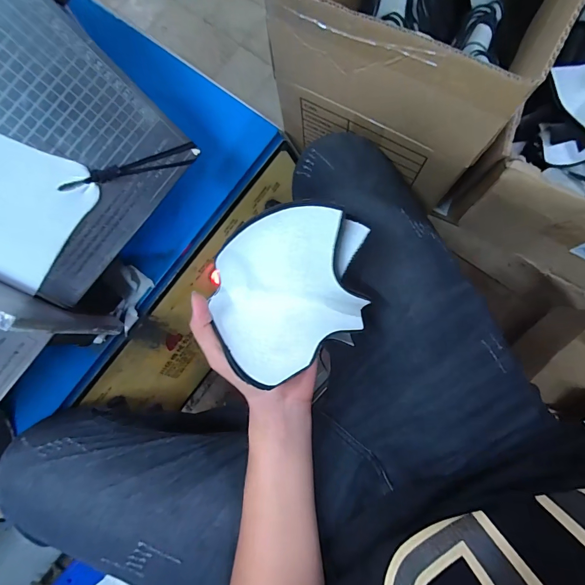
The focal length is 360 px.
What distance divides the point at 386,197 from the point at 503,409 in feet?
0.87

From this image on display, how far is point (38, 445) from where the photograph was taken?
43.3cm

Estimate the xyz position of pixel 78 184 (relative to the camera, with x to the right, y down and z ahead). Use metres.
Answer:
(-0.214, -0.107, 0.360)

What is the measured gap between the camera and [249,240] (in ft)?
1.14

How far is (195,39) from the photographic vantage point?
1747 millimetres

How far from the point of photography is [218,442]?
0.45m

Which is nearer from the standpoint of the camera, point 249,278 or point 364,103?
point 249,278

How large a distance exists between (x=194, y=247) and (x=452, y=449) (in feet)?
1.44

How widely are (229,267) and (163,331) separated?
26.6 cm

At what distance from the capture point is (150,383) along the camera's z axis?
0.63 meters

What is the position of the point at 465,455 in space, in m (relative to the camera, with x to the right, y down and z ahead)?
(0.164, 0.154, 0.340)

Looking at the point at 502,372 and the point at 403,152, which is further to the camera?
the point at 403,152

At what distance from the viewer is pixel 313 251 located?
32.6 centimetres

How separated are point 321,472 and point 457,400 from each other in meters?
0.17

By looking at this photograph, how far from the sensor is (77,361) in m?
0.51

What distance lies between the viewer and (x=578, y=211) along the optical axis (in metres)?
0.46

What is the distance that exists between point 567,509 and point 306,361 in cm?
19.9

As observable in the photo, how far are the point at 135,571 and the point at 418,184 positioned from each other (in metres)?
0.62

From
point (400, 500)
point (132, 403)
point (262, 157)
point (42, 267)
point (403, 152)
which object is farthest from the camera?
point (132, 403)

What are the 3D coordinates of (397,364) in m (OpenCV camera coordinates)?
(0.115, 0.079, 0.396)

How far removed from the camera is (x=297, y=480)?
33.6 centimetres

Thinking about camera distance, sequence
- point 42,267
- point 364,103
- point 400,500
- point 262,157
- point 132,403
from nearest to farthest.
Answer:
point 400,500 < point 42,267 < point 364,103 < point 262,157 < point 132,403

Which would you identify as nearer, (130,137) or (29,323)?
(29,323)
